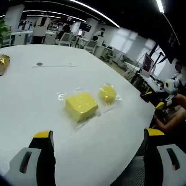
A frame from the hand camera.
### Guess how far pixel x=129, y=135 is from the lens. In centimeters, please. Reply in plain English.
From where the picture was taken, pixel x=129, y=135 is about 25.7 cm away.

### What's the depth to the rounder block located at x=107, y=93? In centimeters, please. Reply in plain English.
The camera is separated from the rounder block located at x=107, y=93 by 34.1 cm.

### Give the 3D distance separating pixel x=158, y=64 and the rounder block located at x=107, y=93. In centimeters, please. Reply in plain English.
Straight-line distance, pixel x=158, y=64 to the rounder block located at x=107, y=93: 444.2 cm.

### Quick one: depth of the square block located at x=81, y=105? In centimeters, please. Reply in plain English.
The distance between the lens and the square block located at x=81, y=105 is 23.6 cm.

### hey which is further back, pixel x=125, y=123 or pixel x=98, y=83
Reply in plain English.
From the camera's viewpoint, the farther of pixel x=125, y=123 and pixel x=98, y=83 is pixel x=98, y=83.

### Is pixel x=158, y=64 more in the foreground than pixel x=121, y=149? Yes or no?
no

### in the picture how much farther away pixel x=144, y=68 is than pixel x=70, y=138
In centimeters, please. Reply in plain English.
Measured from the camera, pixel x=144, y=68 sits behind pixel x=70, y=138 by 51.6 cm.

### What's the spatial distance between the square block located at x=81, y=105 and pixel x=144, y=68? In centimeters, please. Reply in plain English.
A straight line from the square block located at x=81, y=105 to pixel x=144, y=68 would be 78.2 cm long.

